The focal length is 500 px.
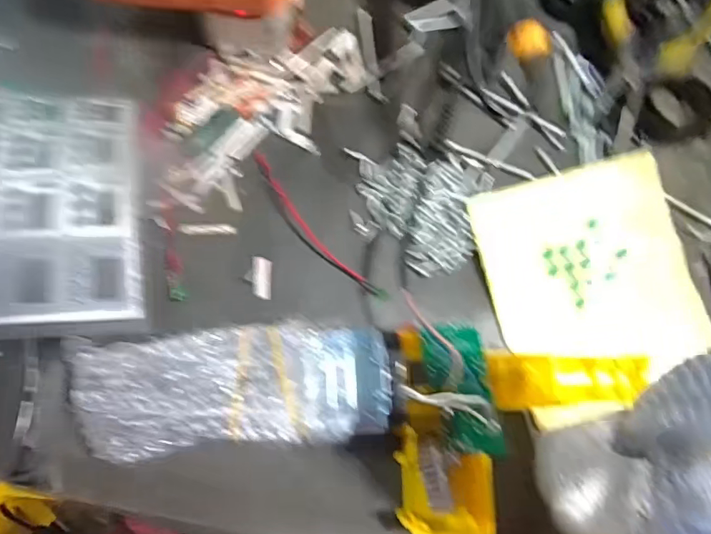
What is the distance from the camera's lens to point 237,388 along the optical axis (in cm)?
27.7

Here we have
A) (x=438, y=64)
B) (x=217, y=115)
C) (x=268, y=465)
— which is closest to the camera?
(x=268, y=465)

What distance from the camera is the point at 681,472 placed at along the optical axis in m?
0.16

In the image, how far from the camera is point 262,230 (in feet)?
1.06

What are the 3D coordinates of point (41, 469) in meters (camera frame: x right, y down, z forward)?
(-0.186, 0.119, 0.270)

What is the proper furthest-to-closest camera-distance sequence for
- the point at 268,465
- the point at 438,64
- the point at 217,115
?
the point at 438,64, the point at 217,115, the point at 268,465

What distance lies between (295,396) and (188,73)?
0.739 ft

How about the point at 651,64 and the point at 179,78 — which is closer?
the point at 179,78

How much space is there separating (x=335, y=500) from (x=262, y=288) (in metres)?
0.14

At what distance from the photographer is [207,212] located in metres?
0.32

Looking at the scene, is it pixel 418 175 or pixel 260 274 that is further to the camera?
pixel 418 175

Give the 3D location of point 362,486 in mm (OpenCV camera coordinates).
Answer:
(4, 131, 292)

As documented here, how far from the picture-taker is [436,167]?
35.2 centimetres

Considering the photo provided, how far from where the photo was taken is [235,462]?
0.942 feet

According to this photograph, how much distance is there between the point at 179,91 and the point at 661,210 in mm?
326

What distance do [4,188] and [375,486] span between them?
26.1 cm

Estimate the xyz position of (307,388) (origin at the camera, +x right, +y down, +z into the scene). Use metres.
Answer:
(-0.027, 0.068, 0.277)

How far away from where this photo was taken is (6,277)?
21.8 centimetres

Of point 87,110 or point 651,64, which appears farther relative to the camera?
point 651,64

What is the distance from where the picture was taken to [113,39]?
0.34 m

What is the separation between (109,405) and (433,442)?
188mm

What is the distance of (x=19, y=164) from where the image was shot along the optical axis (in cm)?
25.8

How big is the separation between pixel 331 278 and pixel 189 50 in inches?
7.19
